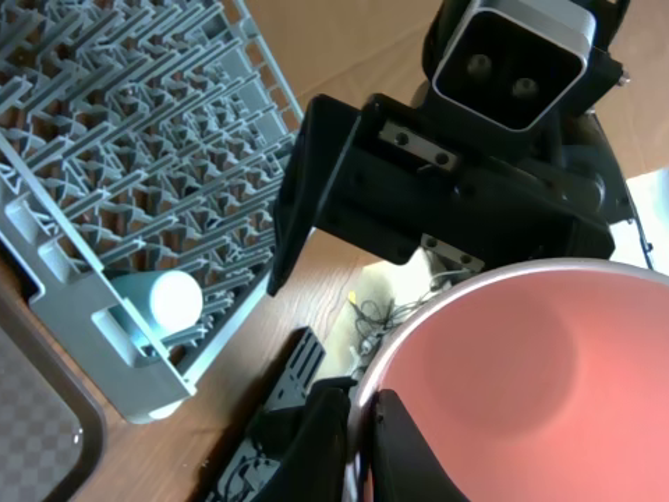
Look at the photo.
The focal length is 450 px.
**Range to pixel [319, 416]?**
Estimated at 7.9 cm.

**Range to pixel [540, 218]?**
Estimated at 19.1 cm.

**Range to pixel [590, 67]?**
Estimated at 14.4 cm.

